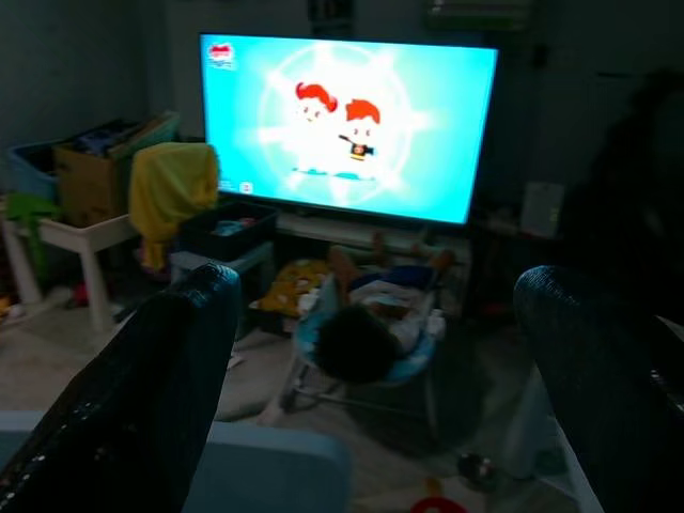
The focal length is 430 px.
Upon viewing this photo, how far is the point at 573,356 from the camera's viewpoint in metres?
0.081

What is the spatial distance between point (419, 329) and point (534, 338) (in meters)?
1.063

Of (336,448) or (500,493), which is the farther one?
(500,493)

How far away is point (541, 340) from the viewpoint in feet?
0.304

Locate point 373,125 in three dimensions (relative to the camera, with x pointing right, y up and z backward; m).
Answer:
(0.135, 0.456, -1.628)

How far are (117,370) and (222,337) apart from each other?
2.9cm

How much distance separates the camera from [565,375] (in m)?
0.083

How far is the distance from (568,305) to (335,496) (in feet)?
1.163

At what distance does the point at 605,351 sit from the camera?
0.072 meters

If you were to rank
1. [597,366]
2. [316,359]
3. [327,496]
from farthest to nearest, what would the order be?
[316,359] → [327,496] → [597,366]

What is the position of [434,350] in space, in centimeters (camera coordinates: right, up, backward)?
(24.0, -25.1, -107.3)

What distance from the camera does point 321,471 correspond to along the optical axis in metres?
0.376

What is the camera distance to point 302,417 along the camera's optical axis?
1.186 m

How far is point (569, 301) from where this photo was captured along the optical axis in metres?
0.083

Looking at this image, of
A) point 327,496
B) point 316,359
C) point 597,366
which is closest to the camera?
point 597,366

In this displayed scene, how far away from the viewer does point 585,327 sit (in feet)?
0.255

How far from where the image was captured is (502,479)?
1.040 metres

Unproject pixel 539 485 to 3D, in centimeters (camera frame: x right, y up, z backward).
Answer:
(48.2, -56.7, -103.0)

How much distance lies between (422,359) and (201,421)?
1003 mm

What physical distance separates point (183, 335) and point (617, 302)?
0.253ft

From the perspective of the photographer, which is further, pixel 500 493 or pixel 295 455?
pixel 500 493

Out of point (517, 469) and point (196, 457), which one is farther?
point (517, 469)
